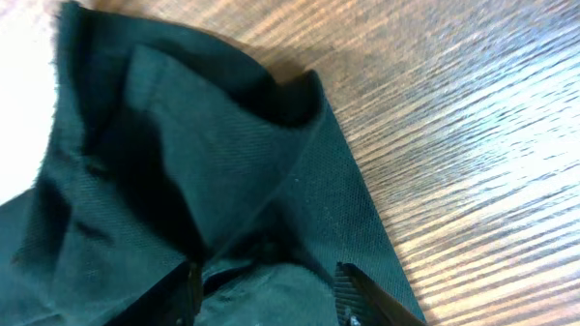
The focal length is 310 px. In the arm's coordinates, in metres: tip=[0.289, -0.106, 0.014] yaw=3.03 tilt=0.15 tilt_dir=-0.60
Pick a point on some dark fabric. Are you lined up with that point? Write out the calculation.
Dark fabric: at (200, 171)
Where the gripper would land: (275, 233)
Offset right in the picture: about -0.028 m
Offset up in the picture: about 0.023 m
Picture right, in the arm's axes = (cos(yaw), sin(yaw)) = (cos(3.03), sin(3.03)) = (-0.994, 0.111)
Picture up, in the arm's axes = (-sin(yaw), cos(yaw)) = (-0.111, -0.994)
Move = offset right * picture right + offset up * picture up = -0.028 * (-0.994, 0.111) + 0.023 * (-0.111, -0.994) = (0.025, -0.026) m
Goal = tip + move = (0.289, -0.106) + (0.025, -0.026) = (0.314, -0.132) m
Distance to move = sqrt(0.025^2 + (-0.026)^2) = 0.036 m
Lined up (within 0.02 m)? 0.036 >= 0.02, so no
